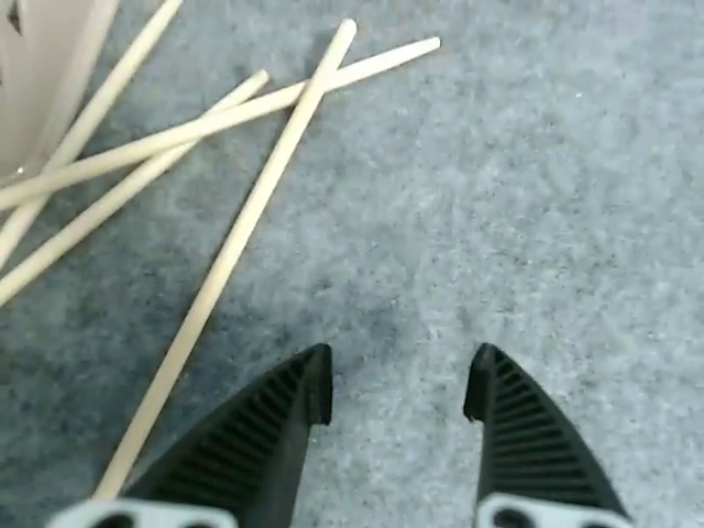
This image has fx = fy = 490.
camera range to the loose stick located at (224, 259) = 15.4 centimetres
direct distance the loose stick located at (224, 259)–the spot at pixel (472, 72) = 11.1 centimetres
straight-line distance the spot at pixel (452, 462) to the spot at pixel (246, 382) = 6.5 centimetres
shallower of the spot at pixel (472, 72) and the spot at pixel (614, 373) = the spot at pixel (614, 373)
